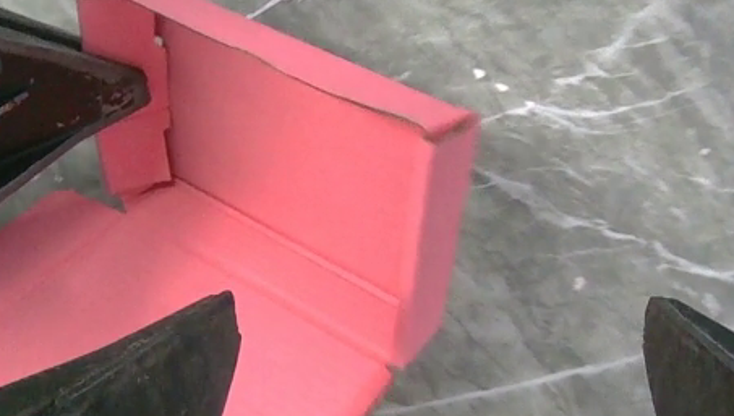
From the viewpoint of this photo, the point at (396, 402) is 0.27 m away.
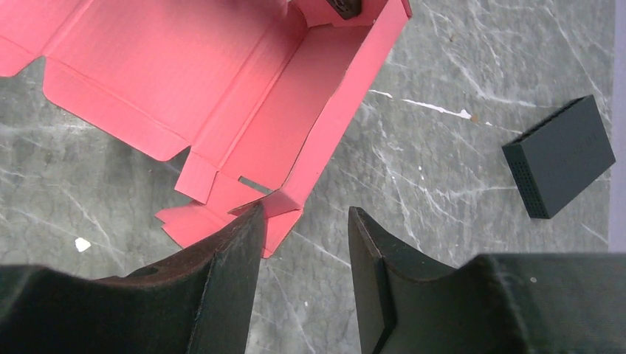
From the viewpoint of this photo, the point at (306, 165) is 0.15 m away.
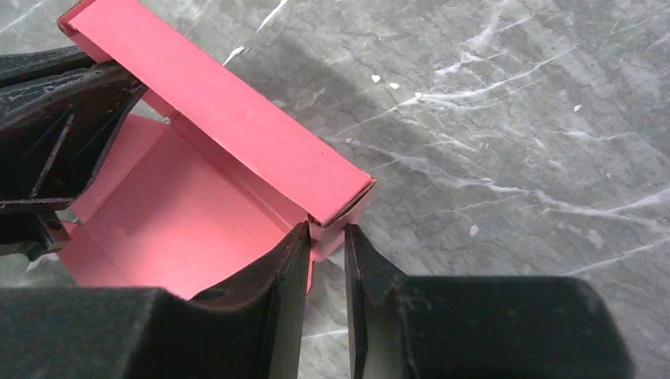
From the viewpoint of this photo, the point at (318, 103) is 0.19 m away.
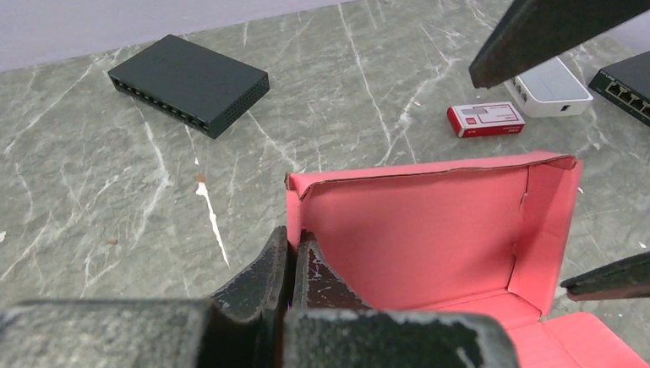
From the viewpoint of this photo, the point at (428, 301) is 0.19 m away.
